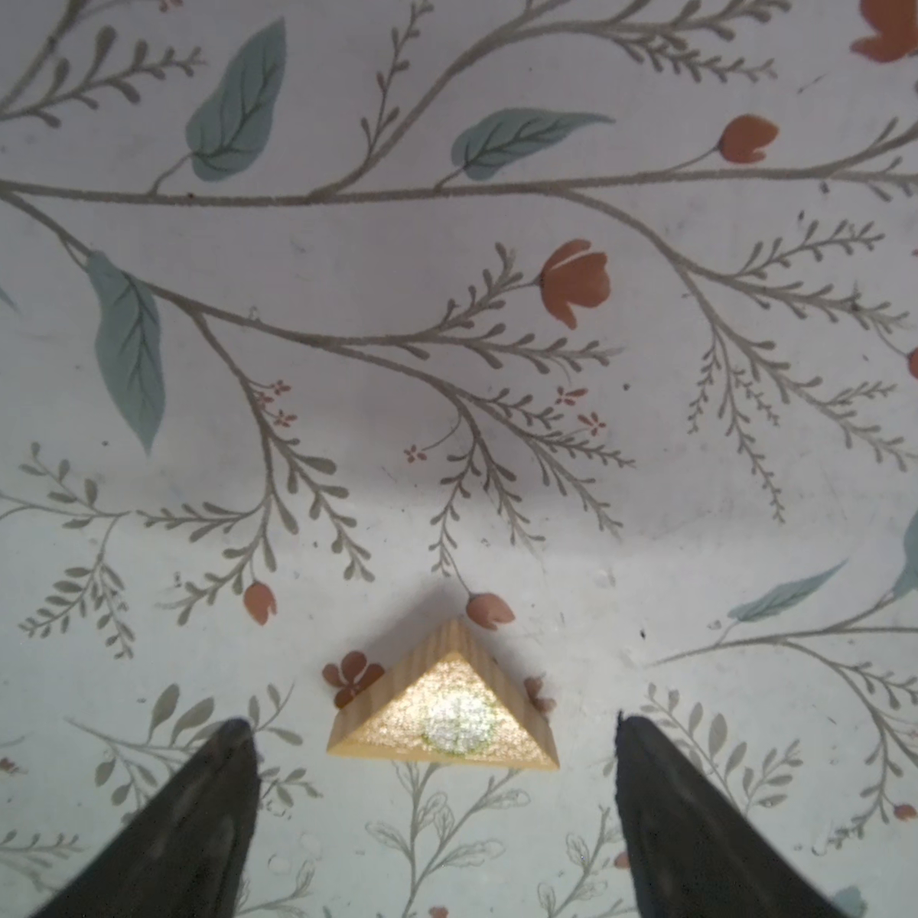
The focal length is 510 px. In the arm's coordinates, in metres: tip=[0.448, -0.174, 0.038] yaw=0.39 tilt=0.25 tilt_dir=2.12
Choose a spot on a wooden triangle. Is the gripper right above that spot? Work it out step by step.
Wooden triangle: pixel (444, 711)
Where the gripper would land: (443, 671)
Error right in the image ~ 0.000 m
Error up in the image ~ -0.010 m
Image right, in the arm's axes = (cos(yaw), sin(yaw)) = (cos(0.39), sin(0.39)) = (0.925, 0.380)
Image up, in the arm's axes = (-sin(yaw), cos(yaw)) = (-0.380, 0.925)
Move = error right * image right + error up * image up = 0.000 * (0.925, 0.380) + (-0.010) * (-0.380, 0.925) = (0.004, -0.009) m
Goal = tip + move = (0.448, -0.174) + (0.004, -0.009) = (0.452, -0.183) m
Distance to move = sqrt(0.004**2 + (-0.009)**2) = 0.010 m
Lined up (within 0.02 m)? 0.010 < 0.02, so yes
